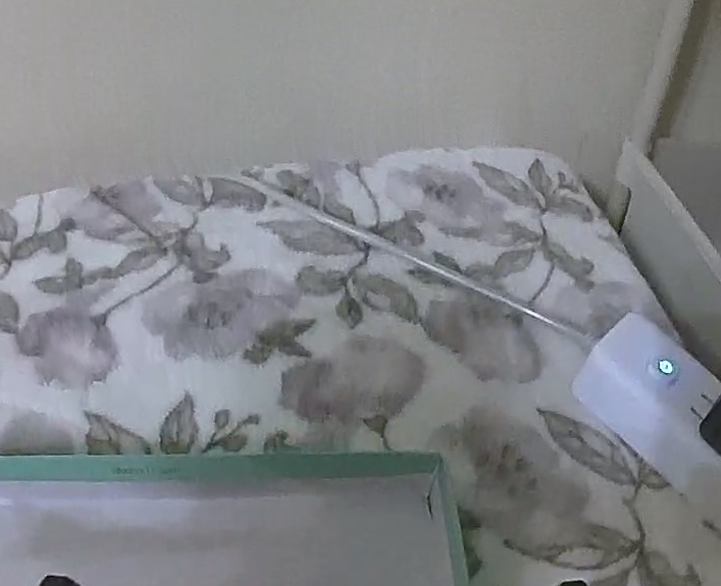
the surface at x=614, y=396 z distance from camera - 26.6 cm.
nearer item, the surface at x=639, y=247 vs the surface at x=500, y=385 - The surface at x=500, y=385.
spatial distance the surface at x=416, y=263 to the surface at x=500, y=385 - 8.4 cm.
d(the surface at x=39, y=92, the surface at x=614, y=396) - 36.3 cm.
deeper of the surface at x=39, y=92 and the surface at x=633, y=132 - The surface at x=633, y=132.
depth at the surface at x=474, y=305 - 31.9 cm.
